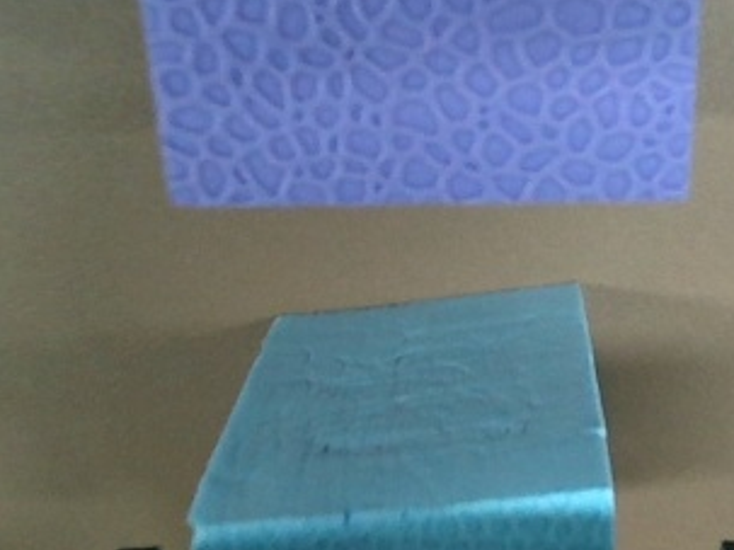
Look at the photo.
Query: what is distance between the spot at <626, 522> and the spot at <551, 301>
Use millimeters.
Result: Best guess: 61 mm.
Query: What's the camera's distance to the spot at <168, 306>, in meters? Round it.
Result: It's 0.19 m away.
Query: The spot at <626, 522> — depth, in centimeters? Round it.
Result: 20 cm.
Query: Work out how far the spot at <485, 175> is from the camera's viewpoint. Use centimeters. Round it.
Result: Looks like 10 cm.
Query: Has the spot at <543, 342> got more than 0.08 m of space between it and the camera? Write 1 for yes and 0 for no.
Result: 1
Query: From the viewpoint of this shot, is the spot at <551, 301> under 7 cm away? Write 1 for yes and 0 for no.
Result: 0
